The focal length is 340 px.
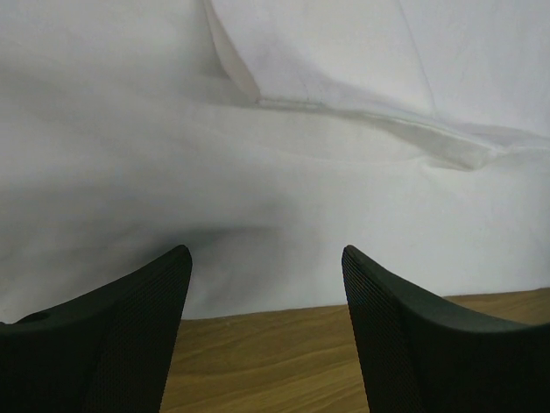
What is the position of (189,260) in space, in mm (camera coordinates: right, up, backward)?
(-38, -24, -154)

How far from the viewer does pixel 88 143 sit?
12.6 centimetres

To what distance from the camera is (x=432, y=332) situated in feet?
0.21

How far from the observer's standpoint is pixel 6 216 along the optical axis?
0.12m

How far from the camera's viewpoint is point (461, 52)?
0.20 meters

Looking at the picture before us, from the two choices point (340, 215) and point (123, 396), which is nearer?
point (123, 396)

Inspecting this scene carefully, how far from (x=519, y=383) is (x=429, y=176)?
187 millimetres

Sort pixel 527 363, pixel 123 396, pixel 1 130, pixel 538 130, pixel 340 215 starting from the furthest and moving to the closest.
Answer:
pixel 538 130 → pixel 340 215 → pixel 1 130 → pixel 123 396 → pixel 527 363

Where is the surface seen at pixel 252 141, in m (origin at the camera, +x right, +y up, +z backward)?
(-0.010, 0.029, -0.156)

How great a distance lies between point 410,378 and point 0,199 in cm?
13.8

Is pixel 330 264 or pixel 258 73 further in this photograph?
pixel 330 264

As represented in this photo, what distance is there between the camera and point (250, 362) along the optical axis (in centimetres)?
18.8

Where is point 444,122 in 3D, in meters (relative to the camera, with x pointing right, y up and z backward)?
(0.102, 0.051, -0.205)

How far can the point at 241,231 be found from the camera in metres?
0.16

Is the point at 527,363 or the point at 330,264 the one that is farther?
the point at 330,264

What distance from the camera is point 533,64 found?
0.23 m

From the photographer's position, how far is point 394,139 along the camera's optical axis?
7.65 inches

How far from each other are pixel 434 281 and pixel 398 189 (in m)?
0.08

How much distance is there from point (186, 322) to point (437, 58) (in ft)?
0.65

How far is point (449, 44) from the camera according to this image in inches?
7.72

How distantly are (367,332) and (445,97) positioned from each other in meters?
0.16

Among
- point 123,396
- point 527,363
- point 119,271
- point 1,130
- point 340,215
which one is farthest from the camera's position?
point 340,215

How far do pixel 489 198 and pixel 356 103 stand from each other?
14.5 cm
